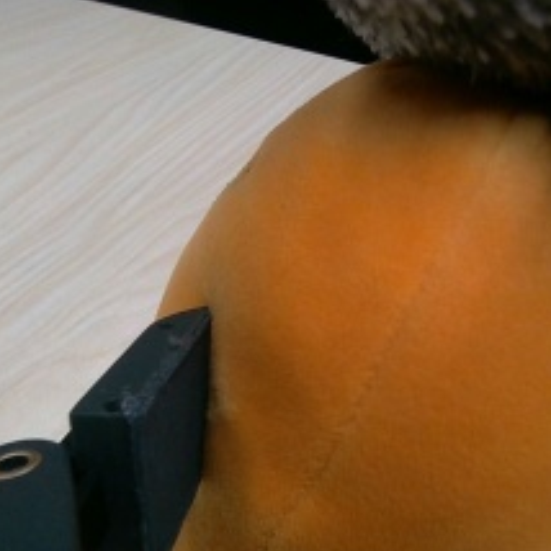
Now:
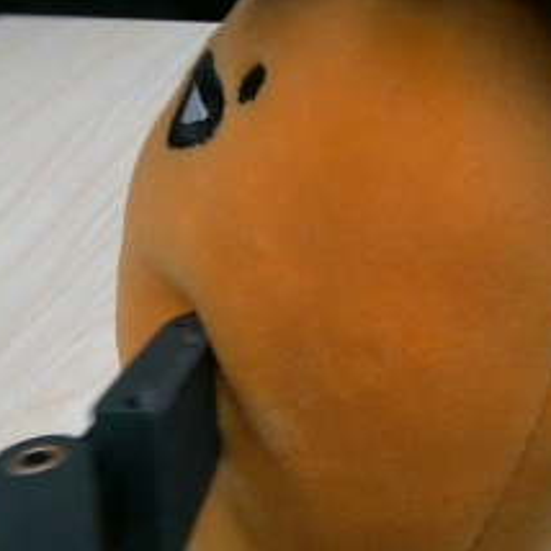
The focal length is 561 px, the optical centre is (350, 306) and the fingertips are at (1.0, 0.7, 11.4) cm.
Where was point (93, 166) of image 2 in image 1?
[128, 147]
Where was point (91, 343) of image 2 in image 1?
[119, 311]
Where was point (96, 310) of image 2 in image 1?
[126, 281]
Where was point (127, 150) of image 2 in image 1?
[160, 139]
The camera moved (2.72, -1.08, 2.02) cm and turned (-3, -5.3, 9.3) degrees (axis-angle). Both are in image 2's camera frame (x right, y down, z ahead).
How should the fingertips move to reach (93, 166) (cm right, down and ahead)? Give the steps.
In image 1: (128, 147)
Lens distortion: small
Without the rotation = (128, 147) rotated by (3, 5.3, -9.3) degrees = (159, 154)
Parallax in x = 159 − 93 = 66 px
Pixels from centre = 159 − 350 = -191 px
Depth = (focal length × move right − pixels from centre × move ahead) ÷ parallax = (561 × 2.72 − (-191) × 2.02) ÷ 66 = (1525.92 − (-385.82)) ÷ 66 = 1911.74 ÷ 66 = 29.0 cm
Right of the camera ≈ -13.4 cm
Down from the camera ≈ -7.4 cm
From the fingertips = (right, down, depth) − fingertips = (-13.4, -7.4, 29.0) − (1.0, 0.7, 11.4) = (-14.4, -8.1, 17.6) cm
Would closing now pinch that exact spot? no
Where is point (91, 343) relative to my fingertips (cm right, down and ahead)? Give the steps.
In image 1: (119, 311)
Lens distortion: small
Without the rotation = (119, 311) rotated by (3, 5.3, -9.3) degrees = (179, 314)
Parallax in x = 179 − 91 = 88 px
Pixels from centre = 179 − 350 = -171 px
Depth = (focal length × move right − pixels from centre × move ahead) ÷ parallax = (561 × 2.72 − (-171) × 2.02) ÷ 88 = (1525.92 − (-345.42)) ÷ 88 = 1871.34 ÷ 88 = 21.3 cm
Right of the camera = (x − centre x) × depth ÷ focal length = (91 − 350) × 21.3 ÷ 561 = -9.8 cm
Down from the camera = (y − centre y) × depth ÷ focal length = (343 − 306) × 21.3 ÷ 561 = 1.4 cm
From the fingertips = (right, down, depth) − fingertips = (-9.8, 1.4, 21.3) − (1.0, 0.7, 11.4) = (-10.8, 0.7, 9.9) cm
Would closing now pinch that exact spot? no
